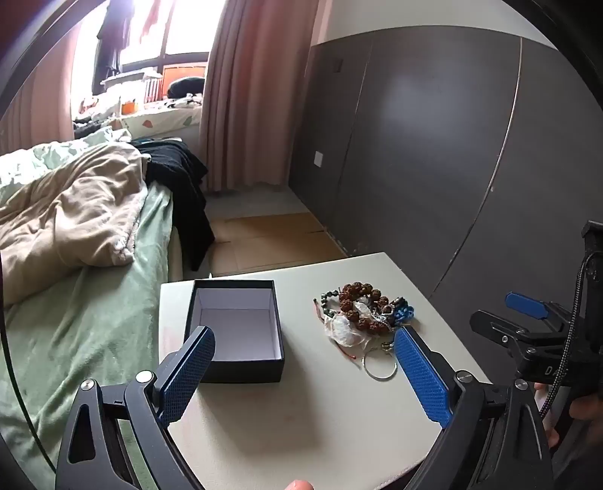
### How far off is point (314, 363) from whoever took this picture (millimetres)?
273 millimetres or so.

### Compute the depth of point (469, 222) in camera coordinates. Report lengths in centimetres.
About 56.6 centimetres from the camera.

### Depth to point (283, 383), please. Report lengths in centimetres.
It's about 24.4 centimetres away.

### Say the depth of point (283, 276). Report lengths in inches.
Close to 15.2 inches.

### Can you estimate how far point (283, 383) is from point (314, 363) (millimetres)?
Roughly 49 millimetres in a straight line.

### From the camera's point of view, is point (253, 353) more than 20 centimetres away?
yep

